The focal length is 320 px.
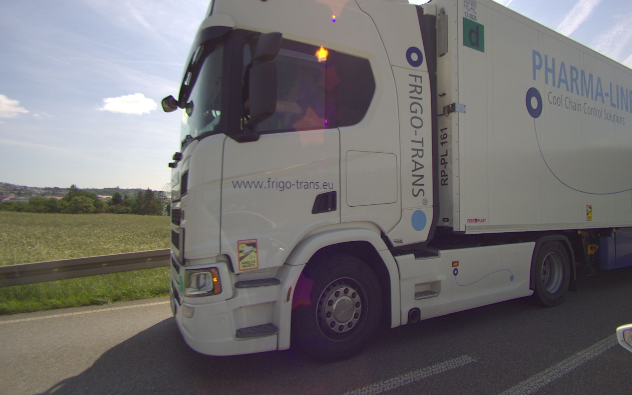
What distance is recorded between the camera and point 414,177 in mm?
3611

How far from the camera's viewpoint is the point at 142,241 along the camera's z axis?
14093 millimetres

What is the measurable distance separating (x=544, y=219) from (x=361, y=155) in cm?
333

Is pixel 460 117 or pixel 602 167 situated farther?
pixel 602 167

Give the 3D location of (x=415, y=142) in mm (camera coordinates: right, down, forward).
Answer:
(1095, -617, 3637)

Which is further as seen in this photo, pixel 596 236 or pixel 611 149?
pixel 596 236

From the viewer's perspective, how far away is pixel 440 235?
3.73m

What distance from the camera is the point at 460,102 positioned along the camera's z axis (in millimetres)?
4094

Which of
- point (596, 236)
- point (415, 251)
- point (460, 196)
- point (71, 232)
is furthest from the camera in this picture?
point (71, 232)

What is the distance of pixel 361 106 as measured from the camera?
306cm

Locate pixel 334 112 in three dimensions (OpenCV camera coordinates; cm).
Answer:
(16, -83, 319)

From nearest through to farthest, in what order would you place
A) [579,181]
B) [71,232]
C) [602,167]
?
[579,181] < [602,167] < [71,232]

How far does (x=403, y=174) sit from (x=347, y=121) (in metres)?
0.84

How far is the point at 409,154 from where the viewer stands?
3.56 m

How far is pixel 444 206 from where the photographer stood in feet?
12.6

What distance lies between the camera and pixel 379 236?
11.1 ft

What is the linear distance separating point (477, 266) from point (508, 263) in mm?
640

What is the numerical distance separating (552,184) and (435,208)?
2462mm

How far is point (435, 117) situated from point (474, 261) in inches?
70.3

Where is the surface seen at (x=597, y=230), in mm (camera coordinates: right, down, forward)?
(5438, 576, 6305)

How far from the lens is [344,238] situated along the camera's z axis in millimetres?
3196

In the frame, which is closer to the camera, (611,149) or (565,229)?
(565,229)

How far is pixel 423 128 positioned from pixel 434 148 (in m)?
0.26
